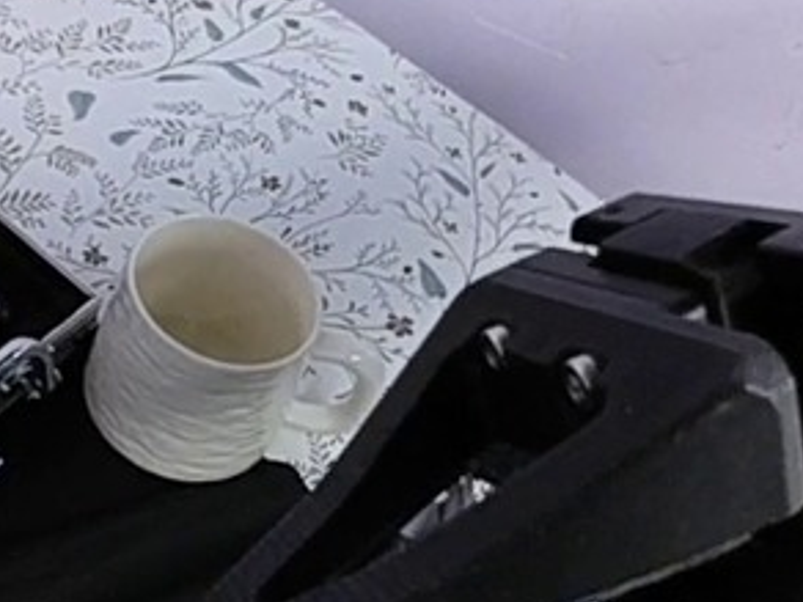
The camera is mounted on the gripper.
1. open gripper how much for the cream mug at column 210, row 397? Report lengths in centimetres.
The cream mug at column 210, row 397: about 11.8 centimetres.
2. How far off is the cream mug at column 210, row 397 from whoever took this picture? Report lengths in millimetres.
Somewhere near 381 millimetres.
